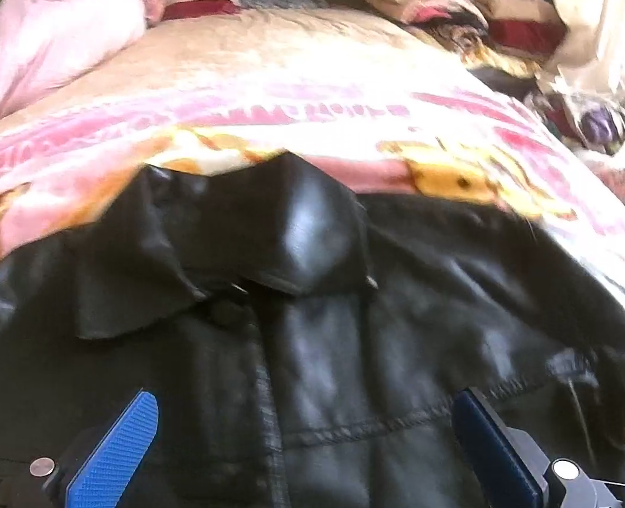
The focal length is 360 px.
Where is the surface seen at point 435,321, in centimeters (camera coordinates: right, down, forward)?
(7.4, 3.9, 20.6)

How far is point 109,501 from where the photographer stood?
0.209 feet

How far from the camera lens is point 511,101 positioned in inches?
21.99

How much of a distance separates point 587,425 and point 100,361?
28.2 cm

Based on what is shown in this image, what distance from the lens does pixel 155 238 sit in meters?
0.216

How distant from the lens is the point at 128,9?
2.330ft

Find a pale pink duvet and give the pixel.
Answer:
(8, 72)

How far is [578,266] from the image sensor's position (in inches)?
8.06

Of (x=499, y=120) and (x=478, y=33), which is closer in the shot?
(x=499, y=120)

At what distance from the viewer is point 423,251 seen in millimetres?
238

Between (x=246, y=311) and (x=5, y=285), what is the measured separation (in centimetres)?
17.8

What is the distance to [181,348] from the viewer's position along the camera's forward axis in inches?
7.18

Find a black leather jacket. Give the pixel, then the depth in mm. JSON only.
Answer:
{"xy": [303, 360], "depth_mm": 187}

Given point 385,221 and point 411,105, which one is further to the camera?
point 411,105

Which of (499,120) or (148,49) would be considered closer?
(499,120)

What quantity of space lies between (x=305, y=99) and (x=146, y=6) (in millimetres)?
1023

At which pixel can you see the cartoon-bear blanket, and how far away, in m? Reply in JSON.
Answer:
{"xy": [243, 113], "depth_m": 0.405}

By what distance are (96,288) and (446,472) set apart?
222mm

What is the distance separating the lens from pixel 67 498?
5.0 cm

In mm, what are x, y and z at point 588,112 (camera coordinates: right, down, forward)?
(1026, -562, 987)
